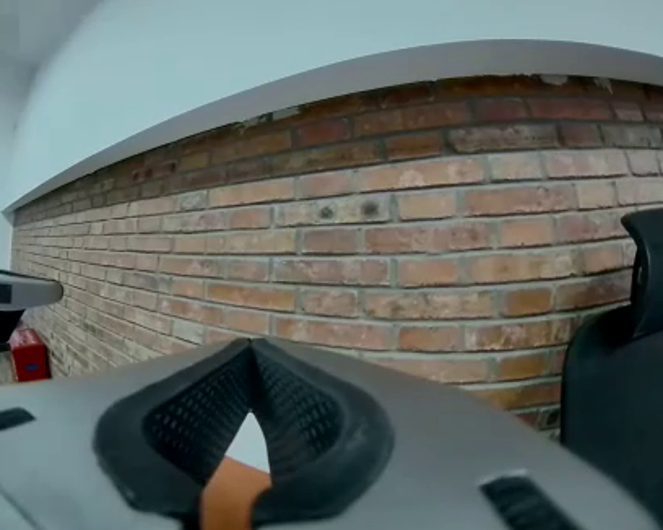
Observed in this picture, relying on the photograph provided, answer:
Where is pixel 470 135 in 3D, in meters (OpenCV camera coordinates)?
(0.266, -0.216, 0.404)

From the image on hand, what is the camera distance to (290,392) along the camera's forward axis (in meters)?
0.09

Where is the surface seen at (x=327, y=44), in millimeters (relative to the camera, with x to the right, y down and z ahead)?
(16, -341, 298)

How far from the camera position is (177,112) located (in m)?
0.37

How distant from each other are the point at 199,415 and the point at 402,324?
41.8 cm

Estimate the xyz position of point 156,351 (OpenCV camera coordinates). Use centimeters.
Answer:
(-46.8, 27.3, 58.1)

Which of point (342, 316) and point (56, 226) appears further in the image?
point (56, 226)

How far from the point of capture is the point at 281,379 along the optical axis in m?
0.09

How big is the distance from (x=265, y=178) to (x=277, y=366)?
18.57 inches

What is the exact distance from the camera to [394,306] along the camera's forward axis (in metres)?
0.45

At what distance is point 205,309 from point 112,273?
43.2cm

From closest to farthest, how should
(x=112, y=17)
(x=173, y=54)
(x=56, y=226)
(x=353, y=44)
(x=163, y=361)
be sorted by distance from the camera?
(x=163, y=361) < (x=353, y=44) < (x=173, y=54) < (x=112, y=17) < (x=56, y=226)

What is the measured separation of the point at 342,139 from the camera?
0.45 m

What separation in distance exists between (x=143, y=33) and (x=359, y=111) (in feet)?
2.29

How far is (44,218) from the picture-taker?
0.79 metres

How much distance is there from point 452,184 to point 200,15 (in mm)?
666

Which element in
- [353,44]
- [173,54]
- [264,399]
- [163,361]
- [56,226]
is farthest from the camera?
[56,226]

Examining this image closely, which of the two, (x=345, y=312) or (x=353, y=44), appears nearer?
(x=353, y=44)

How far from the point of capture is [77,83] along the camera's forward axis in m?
0.47

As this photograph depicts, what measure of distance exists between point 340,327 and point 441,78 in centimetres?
51.3

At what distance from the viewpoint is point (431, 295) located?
0.44 m

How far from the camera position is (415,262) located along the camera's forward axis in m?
0.44
